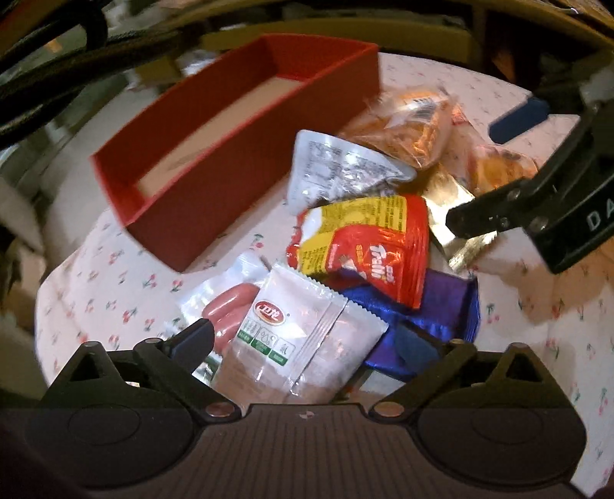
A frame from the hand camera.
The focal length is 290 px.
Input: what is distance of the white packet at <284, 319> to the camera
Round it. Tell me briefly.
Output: About 15cm from the camera.
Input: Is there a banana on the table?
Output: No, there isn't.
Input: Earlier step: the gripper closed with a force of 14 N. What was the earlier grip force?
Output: 14 N
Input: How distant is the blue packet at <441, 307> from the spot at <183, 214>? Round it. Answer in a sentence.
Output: The distance is about 18cm.
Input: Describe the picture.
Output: A black gripper is over a pile of colourful wrapped packets beside an open red box on a table with a small floral pattern.
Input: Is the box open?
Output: Yes, the box is open at the top.
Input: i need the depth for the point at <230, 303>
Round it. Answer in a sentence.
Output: The depth is 18cm.
